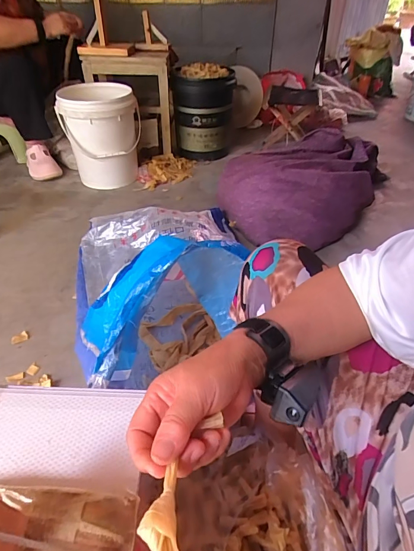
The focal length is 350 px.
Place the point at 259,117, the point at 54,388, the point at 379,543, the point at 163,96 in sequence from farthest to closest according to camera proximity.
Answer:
the point at 259,117
the point at 163,96
the point at 54,388
the point at 379,543

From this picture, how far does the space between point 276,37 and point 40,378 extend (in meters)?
2.087

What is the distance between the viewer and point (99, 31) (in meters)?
1.329

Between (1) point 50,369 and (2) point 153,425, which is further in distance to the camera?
(1) point 50,369

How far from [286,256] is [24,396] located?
1.120ft

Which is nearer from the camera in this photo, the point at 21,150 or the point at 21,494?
the point at 21,494

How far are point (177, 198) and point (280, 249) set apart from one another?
1.026m

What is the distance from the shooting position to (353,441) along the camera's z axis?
39.8 cm

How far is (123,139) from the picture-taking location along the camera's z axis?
4.446 ft

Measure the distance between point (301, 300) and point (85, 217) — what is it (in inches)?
44.53

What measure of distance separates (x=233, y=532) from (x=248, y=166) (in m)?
1.022

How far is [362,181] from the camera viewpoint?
1.221m

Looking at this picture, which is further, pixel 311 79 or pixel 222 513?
pixel 311 79

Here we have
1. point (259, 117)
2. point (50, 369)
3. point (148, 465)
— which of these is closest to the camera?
point (148, 465)

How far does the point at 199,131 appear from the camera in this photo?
157.9 centimetres

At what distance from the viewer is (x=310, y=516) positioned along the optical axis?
46.0 centimetres

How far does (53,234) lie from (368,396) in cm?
113.3

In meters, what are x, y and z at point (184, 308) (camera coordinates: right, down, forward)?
(-0.061, 0.087, 0.935)

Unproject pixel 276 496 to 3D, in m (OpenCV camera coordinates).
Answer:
(0.098, 0.313, 0.497)

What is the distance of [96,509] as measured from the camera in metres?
0.278

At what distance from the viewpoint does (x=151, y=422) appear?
26.7 cm

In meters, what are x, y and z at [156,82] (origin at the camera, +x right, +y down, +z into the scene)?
(-0.212, -0.816, 1.488)

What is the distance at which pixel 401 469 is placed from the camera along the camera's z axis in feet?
1.036
